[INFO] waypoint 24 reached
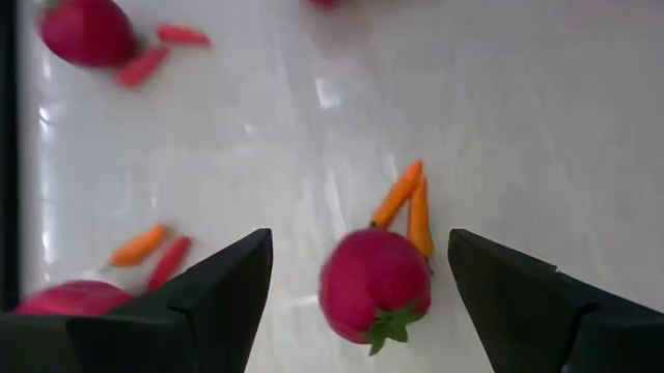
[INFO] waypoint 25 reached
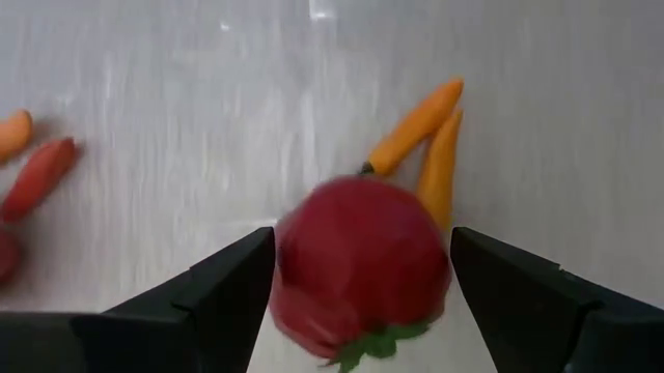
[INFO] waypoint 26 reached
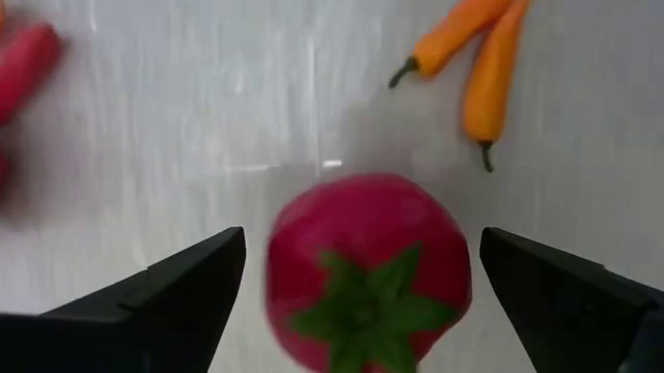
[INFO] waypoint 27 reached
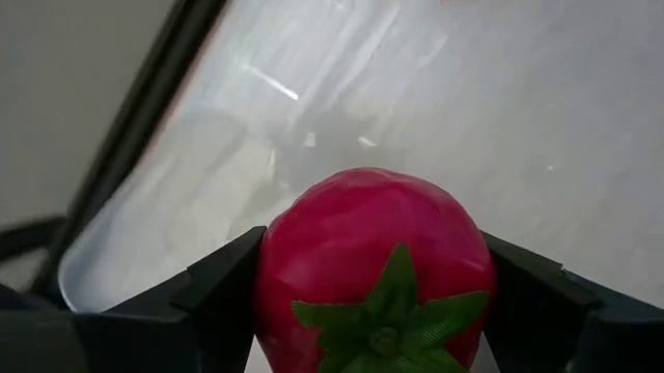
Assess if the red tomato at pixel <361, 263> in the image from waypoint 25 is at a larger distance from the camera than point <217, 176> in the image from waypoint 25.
nope
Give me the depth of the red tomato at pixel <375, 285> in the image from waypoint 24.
The red tomato at pixel <375, 285> in the image from waypoint 24 sits about 17.5 centimeters away.
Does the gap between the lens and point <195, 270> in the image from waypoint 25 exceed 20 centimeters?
nope
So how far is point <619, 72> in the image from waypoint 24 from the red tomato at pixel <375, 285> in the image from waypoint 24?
Around 22.3 centimeters, point to point.
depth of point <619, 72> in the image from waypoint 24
Estimated at 22.7 centimeters.
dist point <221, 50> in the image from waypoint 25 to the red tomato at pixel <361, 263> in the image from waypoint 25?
Just about 13.3 centimeters.
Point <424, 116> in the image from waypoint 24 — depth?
It's 25.2 centimeters away.
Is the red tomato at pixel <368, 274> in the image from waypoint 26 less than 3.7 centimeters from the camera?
nope
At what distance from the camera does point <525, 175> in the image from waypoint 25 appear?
Around 15.2 centimeters.
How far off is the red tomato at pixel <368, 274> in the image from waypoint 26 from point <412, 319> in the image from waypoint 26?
~1.5 centimeters
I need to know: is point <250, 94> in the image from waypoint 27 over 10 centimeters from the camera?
yep
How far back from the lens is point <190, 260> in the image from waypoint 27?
25.7 centimeters, roughly.
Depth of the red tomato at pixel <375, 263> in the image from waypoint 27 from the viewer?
Its depth is about 6.9 centimeters.
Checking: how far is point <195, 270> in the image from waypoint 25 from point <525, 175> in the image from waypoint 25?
About 14.3 centimeters.
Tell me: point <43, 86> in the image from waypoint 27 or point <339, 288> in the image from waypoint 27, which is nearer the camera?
Point <339, 288> in the image from waypoint 27 is closer.
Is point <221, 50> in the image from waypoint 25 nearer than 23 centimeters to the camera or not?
yep
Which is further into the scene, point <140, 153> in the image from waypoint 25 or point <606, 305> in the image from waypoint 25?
It's point <140, 153> in the image from waypoint 25.
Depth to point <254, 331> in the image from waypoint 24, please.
About 9.0 centimeters.
